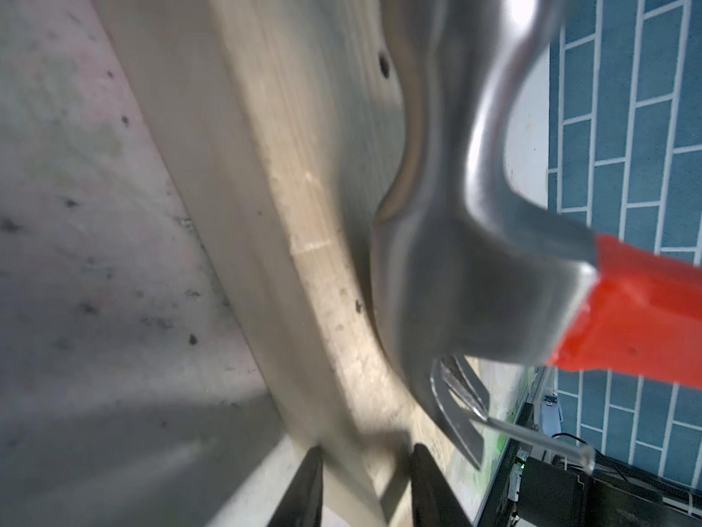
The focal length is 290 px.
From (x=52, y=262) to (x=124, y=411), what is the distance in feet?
0.112

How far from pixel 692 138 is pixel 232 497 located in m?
0.592

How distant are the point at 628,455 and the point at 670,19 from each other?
0.655m

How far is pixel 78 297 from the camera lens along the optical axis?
65 millimetres

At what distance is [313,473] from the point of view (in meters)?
0.077

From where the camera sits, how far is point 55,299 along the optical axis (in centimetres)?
6.3

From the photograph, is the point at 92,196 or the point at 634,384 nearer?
the point at 92,196

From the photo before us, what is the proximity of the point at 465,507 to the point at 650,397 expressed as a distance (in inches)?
18.87

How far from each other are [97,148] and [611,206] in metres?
0.589

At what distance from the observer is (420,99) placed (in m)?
0.047

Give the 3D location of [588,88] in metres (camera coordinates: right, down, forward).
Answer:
(0.342, -0.233, 0.420)

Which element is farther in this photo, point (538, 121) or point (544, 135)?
point (544, 135)

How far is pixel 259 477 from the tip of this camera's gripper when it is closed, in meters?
0.036

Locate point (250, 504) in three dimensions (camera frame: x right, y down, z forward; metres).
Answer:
(-0.032, 0.073, 0.093)

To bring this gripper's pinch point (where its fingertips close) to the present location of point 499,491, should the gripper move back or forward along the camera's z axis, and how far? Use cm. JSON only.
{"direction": "forward", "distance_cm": 19.3}

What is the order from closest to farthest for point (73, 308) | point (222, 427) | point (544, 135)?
point (73, 308)
point (222, 427)
point (544, 135)

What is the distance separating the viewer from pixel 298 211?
0.057 metres

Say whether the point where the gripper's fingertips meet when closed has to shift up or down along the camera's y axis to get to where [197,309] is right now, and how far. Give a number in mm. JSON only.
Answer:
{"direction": "up", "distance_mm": 45}

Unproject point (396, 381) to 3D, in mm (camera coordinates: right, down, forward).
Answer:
(13, 31, 80)

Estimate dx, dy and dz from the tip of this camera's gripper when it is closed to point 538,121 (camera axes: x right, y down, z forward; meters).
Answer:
(0.229, -0.220, 0.273)

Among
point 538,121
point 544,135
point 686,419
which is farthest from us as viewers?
point 686,419

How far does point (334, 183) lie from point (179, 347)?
57mm

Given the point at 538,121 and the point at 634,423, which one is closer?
the point at 538,121

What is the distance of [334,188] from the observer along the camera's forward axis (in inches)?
2.48

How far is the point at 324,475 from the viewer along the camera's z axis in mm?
94

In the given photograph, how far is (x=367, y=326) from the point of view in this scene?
0.070m

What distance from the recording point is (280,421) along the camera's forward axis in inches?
3.94
